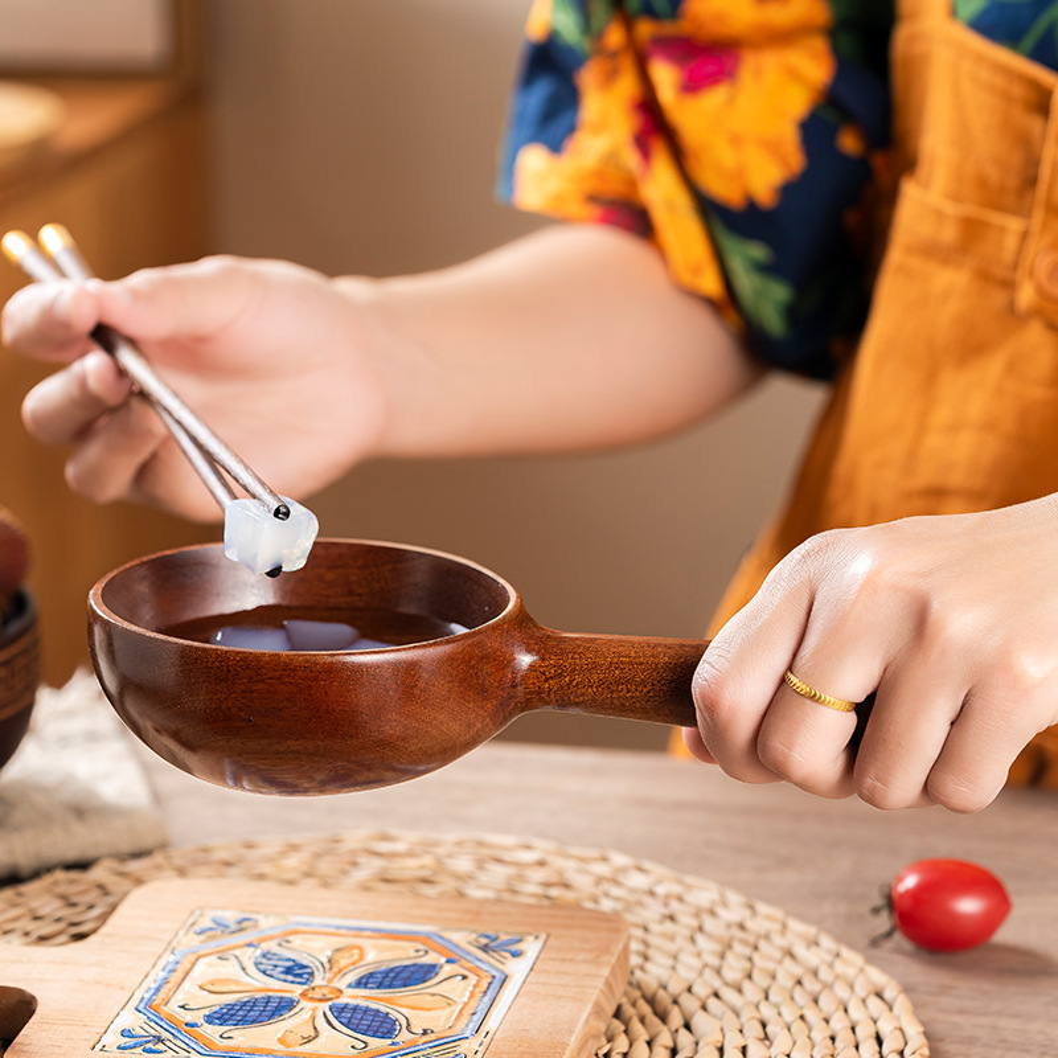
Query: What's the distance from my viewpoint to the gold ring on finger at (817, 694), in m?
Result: 0.581
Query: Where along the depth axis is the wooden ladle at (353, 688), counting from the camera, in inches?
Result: 23.2
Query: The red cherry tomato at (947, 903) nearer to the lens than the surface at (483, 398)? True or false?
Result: true
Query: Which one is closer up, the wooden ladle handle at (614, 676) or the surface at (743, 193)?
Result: wooden ladle handle at (614, 676)
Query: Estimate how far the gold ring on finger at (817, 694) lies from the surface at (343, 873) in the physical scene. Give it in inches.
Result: 9.0
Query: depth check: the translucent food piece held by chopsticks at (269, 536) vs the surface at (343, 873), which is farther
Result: surface at (343, 873)
